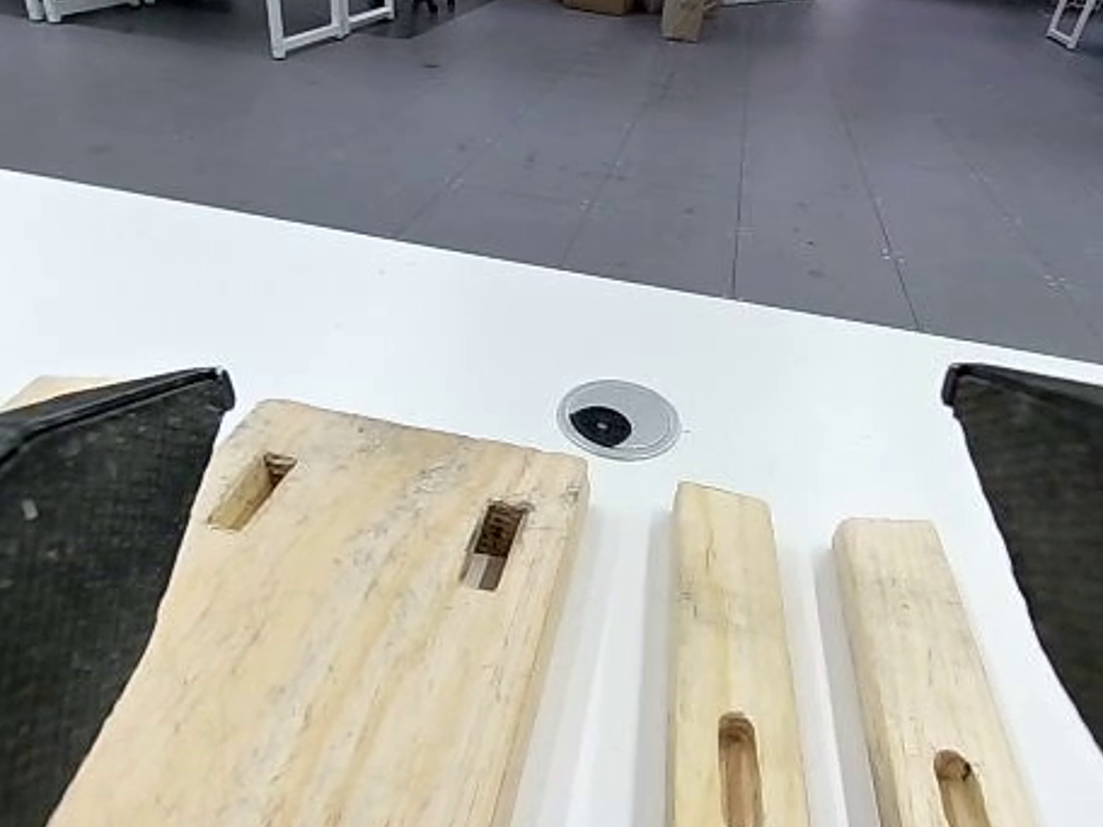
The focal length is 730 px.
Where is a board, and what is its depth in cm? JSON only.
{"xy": [956, 818], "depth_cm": 20.0}
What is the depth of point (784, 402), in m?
0.373
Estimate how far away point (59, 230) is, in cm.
44.9
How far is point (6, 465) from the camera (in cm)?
6.1
